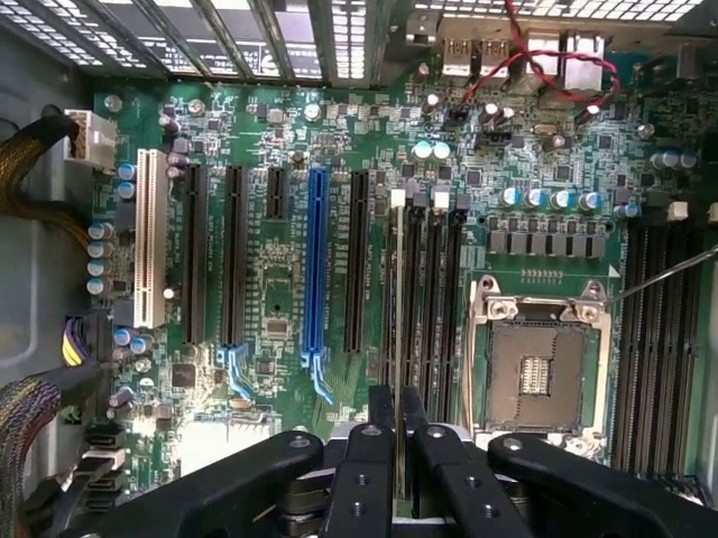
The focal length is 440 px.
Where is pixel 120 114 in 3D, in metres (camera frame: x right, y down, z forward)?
(-0.118, -0.079, 0.217)

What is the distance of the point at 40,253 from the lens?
0.195 m

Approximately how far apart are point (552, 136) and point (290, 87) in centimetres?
13.4

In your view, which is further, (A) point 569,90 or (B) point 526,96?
(B) point 526,96

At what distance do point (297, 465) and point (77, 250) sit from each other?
0.183m

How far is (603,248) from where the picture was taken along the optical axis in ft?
0.717

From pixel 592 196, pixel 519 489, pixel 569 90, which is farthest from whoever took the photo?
pixel 592 196

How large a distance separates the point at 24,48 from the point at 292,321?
16.4cm

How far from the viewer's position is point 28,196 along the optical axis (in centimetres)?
18.2

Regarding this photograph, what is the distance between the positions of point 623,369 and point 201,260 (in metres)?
0.221

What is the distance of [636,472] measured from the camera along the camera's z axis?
0.227m

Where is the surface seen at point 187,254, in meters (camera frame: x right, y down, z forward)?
(-0.082, -0.009, 0.213)

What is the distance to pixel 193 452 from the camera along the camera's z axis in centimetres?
22.4

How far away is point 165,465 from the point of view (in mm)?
228

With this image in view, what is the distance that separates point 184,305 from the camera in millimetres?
213

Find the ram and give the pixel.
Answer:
(397,314)

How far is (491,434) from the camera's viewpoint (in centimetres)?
22.7

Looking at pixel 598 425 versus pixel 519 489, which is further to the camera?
pixel 598 425
